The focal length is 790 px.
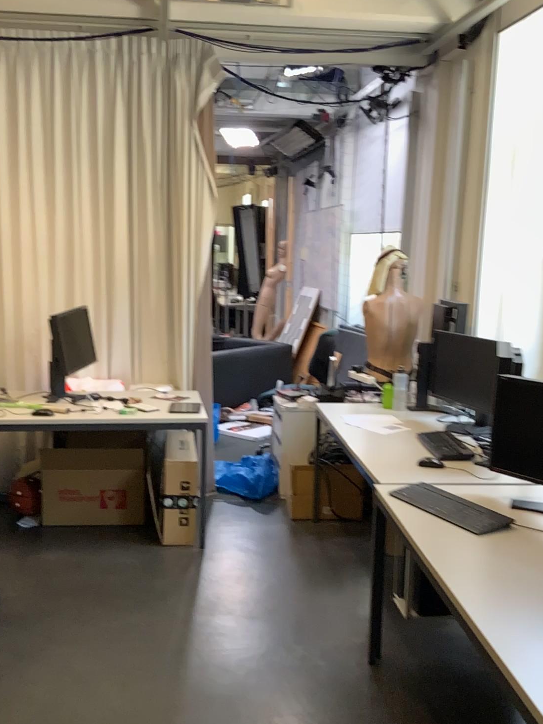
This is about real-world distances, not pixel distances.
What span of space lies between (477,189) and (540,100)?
24.1 inches

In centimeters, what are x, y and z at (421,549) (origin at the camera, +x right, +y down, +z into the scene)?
(46, 58, 244)

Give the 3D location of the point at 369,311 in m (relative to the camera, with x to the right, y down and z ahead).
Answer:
(0.60, -0.31, 4.91)

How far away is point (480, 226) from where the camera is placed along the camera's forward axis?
4648 mm

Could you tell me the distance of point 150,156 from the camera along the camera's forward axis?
498 centimetres

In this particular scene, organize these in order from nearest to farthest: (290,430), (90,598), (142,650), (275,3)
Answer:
(142,650), (90,598), (275,3), (290,430)

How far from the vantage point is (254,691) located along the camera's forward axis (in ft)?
9.55

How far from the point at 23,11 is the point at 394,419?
289cm

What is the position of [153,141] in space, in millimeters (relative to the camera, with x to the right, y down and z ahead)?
(-735, -1375, 4959)

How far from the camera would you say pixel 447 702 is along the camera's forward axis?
2881 millimetres

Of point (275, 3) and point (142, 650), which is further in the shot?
point (275, 3)

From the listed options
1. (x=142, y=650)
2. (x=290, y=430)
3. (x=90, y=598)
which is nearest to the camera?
(x=142, y=650)

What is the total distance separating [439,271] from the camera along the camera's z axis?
4.73 m

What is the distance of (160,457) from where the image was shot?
14.9 feet

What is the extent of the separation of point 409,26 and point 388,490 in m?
2.80

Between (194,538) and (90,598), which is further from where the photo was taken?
(194,538)

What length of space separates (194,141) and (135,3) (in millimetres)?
917

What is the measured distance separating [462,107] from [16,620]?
3.58m

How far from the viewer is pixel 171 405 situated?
4805 mm

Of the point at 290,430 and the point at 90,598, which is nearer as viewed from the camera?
the point at 90,598

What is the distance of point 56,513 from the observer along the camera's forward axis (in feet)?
14.8

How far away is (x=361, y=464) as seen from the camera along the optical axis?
11.4ft

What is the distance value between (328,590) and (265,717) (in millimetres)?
1131
